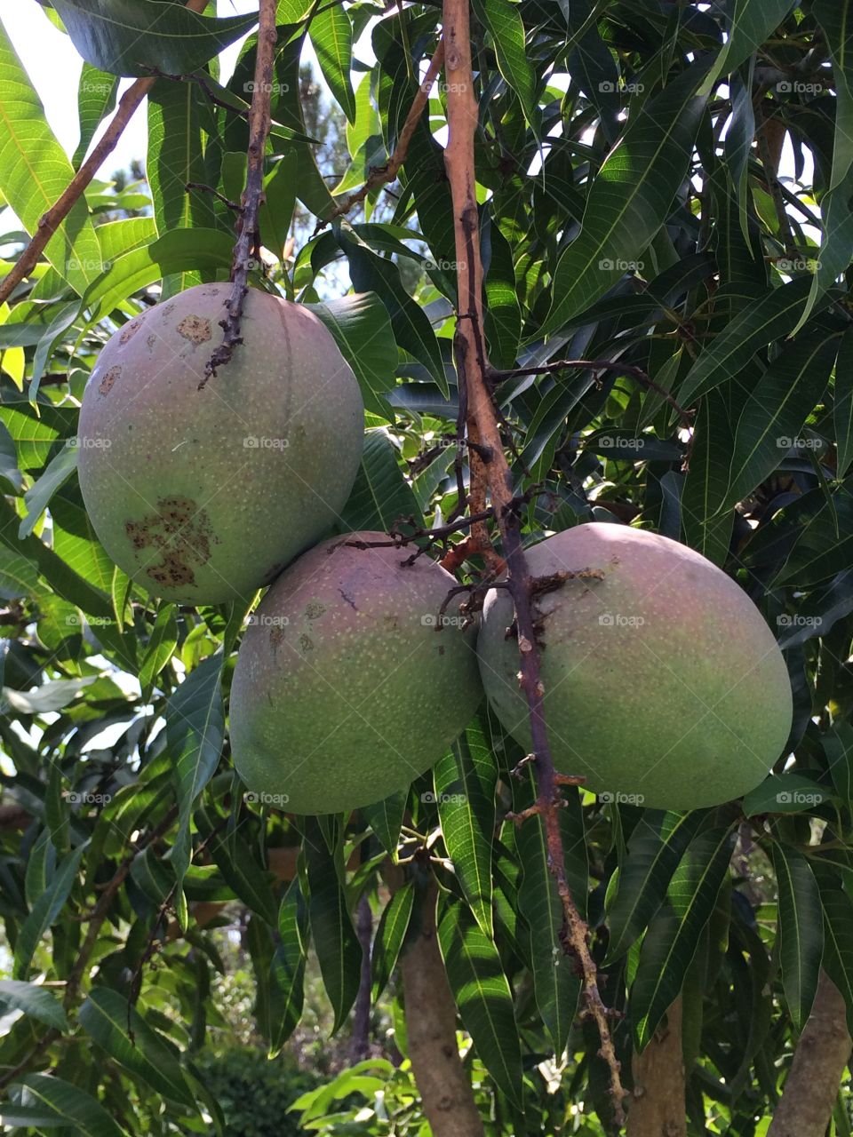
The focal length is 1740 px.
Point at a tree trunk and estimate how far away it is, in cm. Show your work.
Pixel: (364, 985)
Edges: (360, 1061), (365, 895)
Span in the image = √((365 − 360)² + (1061 − 895)²) = 166 px
True span ≈ 24.2 cm
Depth = focal length × true span / span in the image = 1740 × 24.2 / 166 = 253.7 cm
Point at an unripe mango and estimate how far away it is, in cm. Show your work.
Pixel: (218, 443)
Edges: (156, 593), (275, 296)
Span in the image = √((275 − 156)² + (593 − 296)²) = 320 px
True span ≈ 11.1 cm
Depth = focal length × true span / span in the image = 1740 × 11.1 / 320 = 60.4 cm
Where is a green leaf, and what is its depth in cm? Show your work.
Pixel: (549, 906)
Edges: (527, 767), (556, 1052)
Span in the image = √((556 − 527)² + (1052 − 767)²) = 286 px
True span ≈ 13.0 cm
Depth = focal length × true span / span in the image = 1740 × 13.0 / 286 = 79.1 cm
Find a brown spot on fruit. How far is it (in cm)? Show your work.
Pixel: (174, 540)
Edges: (170, 497), (178, 584)
Span in the image = √((178 − 170)² + (584 − 497)²) = 87 px
True span ≈ 3.0 cm
Depth = focal length × true span / span in the image = 1740 × 3.0 / 87 = 60.0 cm
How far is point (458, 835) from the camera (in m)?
0.820
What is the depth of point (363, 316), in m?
0.703
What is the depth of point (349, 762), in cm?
60.6
